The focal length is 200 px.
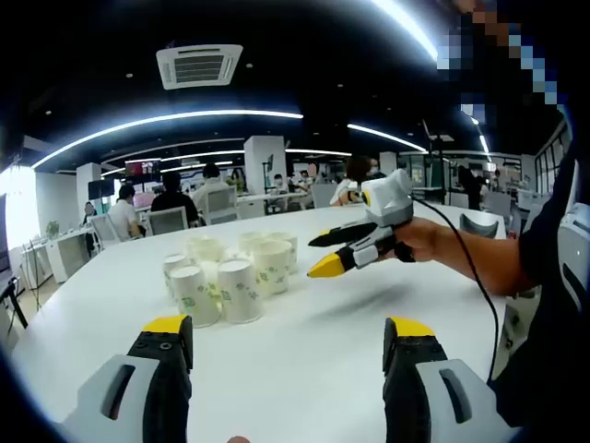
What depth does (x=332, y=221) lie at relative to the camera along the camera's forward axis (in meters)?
0.893

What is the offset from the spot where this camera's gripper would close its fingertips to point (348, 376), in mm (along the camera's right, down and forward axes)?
(61, 101, 34)

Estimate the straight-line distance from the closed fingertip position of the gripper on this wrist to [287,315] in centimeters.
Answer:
17.2

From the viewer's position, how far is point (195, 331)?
234 mm

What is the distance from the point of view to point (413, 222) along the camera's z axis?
0.248 metres

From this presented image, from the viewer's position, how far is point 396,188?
23.6cm

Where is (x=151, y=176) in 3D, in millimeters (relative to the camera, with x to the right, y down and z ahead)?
(-2135, -826, 2316)

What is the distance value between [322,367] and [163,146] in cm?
567.9

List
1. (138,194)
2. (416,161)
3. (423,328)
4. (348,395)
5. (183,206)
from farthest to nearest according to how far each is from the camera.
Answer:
(416,161) > (138,194) > (183,206) > (348,395) > (423,328)

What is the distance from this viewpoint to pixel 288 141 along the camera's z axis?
4.723 m

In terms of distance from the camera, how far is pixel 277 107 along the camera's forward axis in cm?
327.8

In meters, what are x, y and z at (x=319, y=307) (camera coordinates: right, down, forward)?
(0.042, 0.119, 0.288)

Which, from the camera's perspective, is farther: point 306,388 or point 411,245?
point 411,245

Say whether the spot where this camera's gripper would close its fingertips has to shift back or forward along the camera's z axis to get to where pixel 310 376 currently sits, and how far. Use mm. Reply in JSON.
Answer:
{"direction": "forward", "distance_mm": 41}

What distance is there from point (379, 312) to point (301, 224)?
2.111ft

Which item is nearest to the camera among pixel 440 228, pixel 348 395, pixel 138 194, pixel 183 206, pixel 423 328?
pixel 423 328

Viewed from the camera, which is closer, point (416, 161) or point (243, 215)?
point (243, 215)

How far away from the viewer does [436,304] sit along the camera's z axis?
0.238m

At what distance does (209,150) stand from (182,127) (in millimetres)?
1170

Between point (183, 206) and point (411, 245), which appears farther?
point (183, 206)

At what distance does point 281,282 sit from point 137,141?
5499 millimetres

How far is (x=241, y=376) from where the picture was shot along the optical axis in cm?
16.6

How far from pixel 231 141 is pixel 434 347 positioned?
5528 millimetres

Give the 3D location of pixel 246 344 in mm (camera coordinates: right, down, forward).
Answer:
(-59, 145, 217)

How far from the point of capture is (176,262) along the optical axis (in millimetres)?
290

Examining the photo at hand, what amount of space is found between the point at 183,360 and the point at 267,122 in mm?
4776

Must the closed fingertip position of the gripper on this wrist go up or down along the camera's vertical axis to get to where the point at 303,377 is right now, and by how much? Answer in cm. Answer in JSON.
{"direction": "down", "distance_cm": 10.3}
